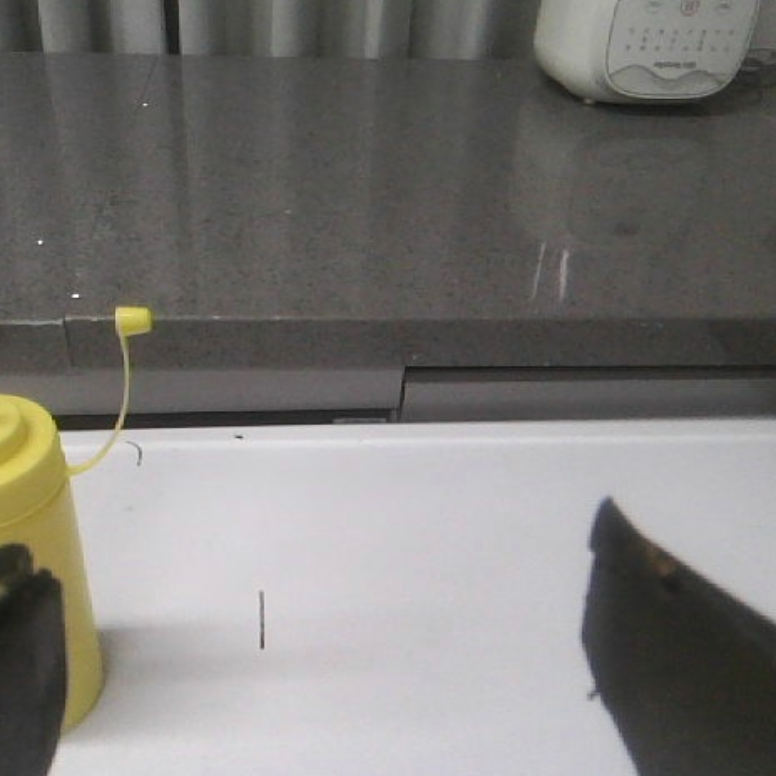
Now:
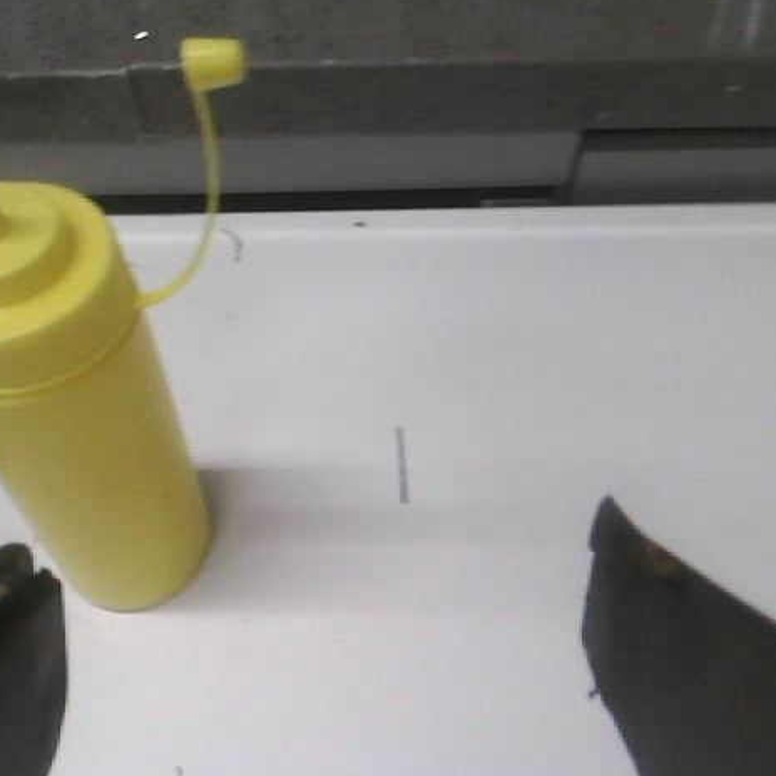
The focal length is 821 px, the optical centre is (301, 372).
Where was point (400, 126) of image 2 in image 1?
[269, 363]
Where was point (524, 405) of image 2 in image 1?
[365, 573]
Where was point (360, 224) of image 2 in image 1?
[239, 437]
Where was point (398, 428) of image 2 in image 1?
[260, 591]
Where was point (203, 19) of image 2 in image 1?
[124, 285]
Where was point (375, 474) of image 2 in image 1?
[247, 629]
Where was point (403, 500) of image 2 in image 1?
[262, 647]
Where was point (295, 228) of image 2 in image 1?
[189, 439]
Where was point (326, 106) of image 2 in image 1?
[213, 348]
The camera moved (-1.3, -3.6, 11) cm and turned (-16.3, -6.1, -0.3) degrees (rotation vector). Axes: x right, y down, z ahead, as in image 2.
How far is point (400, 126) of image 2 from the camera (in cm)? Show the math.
In image 1: (269, 363)
Lens distortion: small
With the camera's turn undone = (269, 363) rotated by (16.3, 6.1, 0.3) degrees = (358, 122)
Disparity in x = 358 - 400 = -42 px
Pixels from centre = 358 - 301 = 57 px
Depth = (focal length · move right - pixels from centre · move ahead) / disparity = (821 · (-1.3) - 57 · 11) / (-42) = (-1067.3 - 627) / (-42) = -1694.3 / (-42) = 40.3 cm
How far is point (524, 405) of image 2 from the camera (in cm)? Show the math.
In image 1: (365, 573)
Lens distortion: small
With the camera's turn undone = (365, 573) rotated by (16.3, 6.1, 0.3) degrees = (451, 337)
Disparity in x = 451 - 524 = -73 px
Pixels from centre = 451 - 301 = 150 px
Depth = (focal length · move right - pixels from centre · move ahead) / disparity = (821 · (-1.3) - 150 · 11) / (-73) = (-1067.3 - 1650) / (-73) = -2717.3 / (-73) = 37.2 cm
